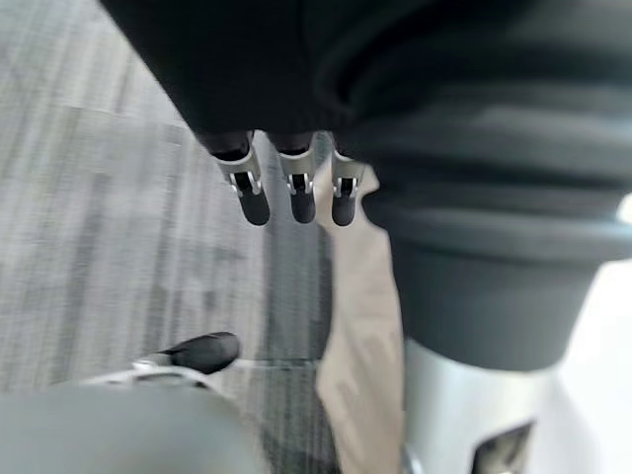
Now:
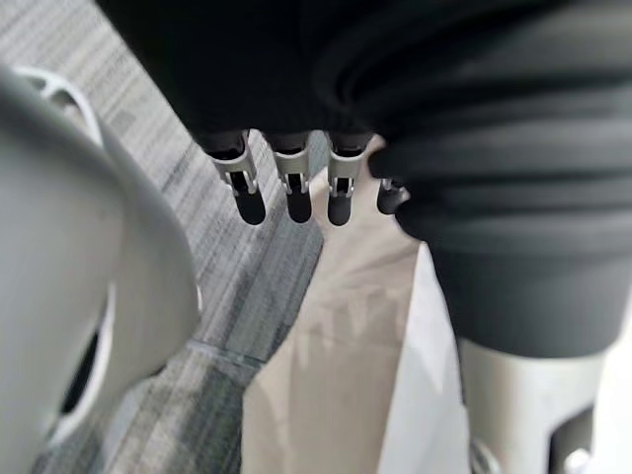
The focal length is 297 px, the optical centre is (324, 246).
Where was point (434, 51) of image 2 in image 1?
on the gripper
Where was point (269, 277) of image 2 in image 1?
[286, 285]
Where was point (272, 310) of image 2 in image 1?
[299, 313]
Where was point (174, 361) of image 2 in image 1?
[232, 385]
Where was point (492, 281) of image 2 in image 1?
on the gripper
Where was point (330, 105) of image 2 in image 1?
on the gripper
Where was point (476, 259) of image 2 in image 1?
on the gripper
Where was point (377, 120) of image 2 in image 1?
on the gripper
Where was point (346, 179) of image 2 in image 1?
on the gripper
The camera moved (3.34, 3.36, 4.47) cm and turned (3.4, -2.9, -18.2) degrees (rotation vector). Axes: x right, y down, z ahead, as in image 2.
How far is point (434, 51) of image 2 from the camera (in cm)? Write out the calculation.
In image 1: it moves with the camera, so can't triangulate
Depth by eye ≈ 4.8 cm
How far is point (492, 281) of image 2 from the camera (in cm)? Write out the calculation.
In image 1: it moves with the camera, so can't triangulate
Depth by eye ≈ 6.0 cm
